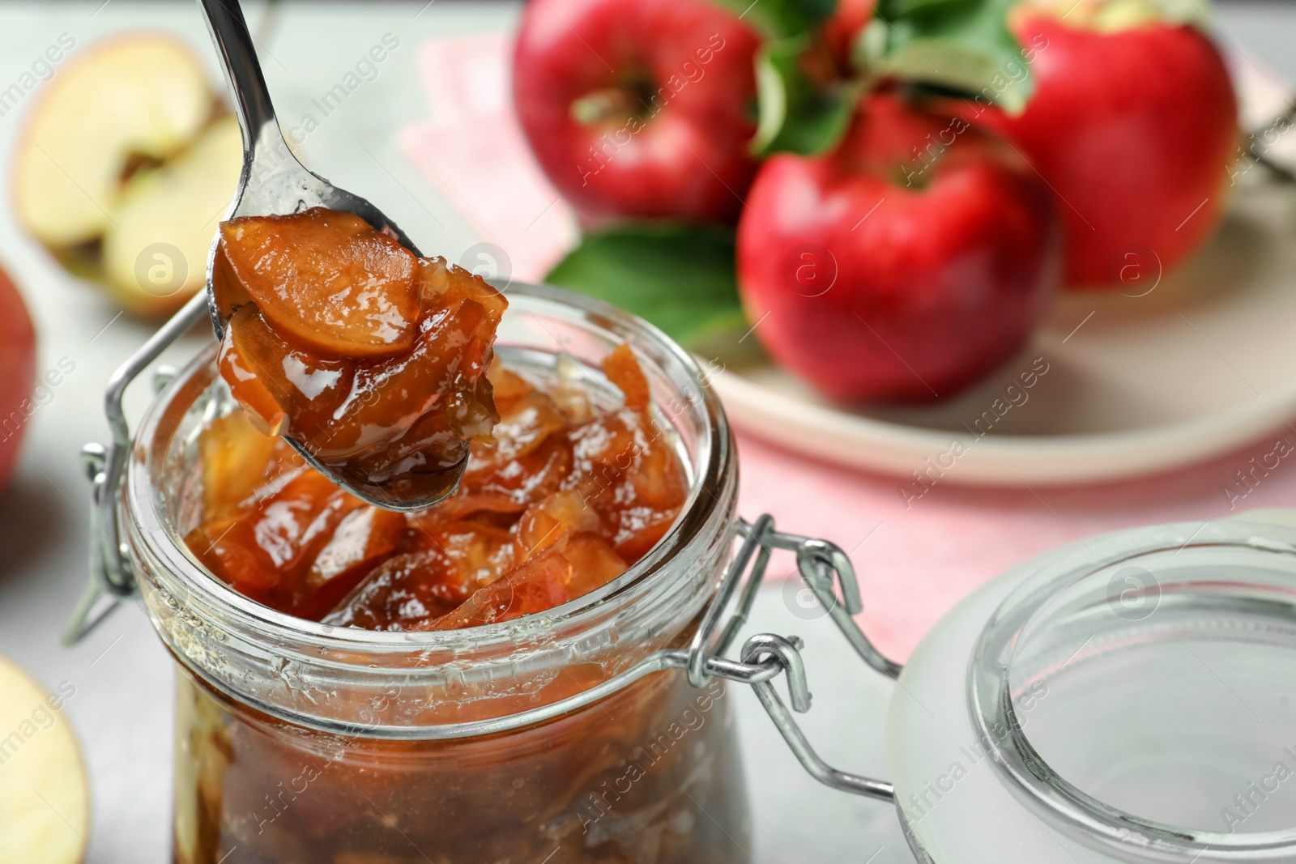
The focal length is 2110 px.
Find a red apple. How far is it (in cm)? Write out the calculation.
Position in the image: (898, 257)
Edge pixels: (743, 298), (1056, 215)
Size in pixels = sqrt((1056 - 743)**2 + (298 - 215)**2) = 324 px
True size ~ 6.9 cm
Distance = focal length * true size / size in pixels = 2110 * 6.9 / 324 = 44.9 cm
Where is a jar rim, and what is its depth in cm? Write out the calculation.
Position in the image: (371, 640)
Edge pixels: (138, 542), (734, 453)
Size in pixels = sqrt((734 - 138)**2 + (542 - 453)**2) = 603 px
True size ~ 8.7 cm
Distance = focal length * true size / size in pixels = 2110 * 8.7 / 603 = 30.4 cm
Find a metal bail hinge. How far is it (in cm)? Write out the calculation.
Position in the image: (113, 475)
Edge pixels: (77, 641), (198, 291)
Size in pixels = sqrt((198 - 77)**2 + (641 - 291)**2) = 370 px
True size ~ 5.8 cm
Distance = focal length * true size / size in pixels = 2110 * 5.8 / 370 = 33.1 cm
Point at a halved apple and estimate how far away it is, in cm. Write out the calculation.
Position in the image: (130, 170)
Edge pixels: (125, 35), (133, 310)
Size in pixels = sqrt((133 - 125)**2 + (310 - 35)**2) = 275 px
True size ~ 6.7 cm
Distance = focal length * true size / size in pixels = 2110 * 6.7 / 275 = 51.4 cm
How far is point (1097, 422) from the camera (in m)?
0.46
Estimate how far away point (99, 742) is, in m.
0.38
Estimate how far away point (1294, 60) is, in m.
0.61
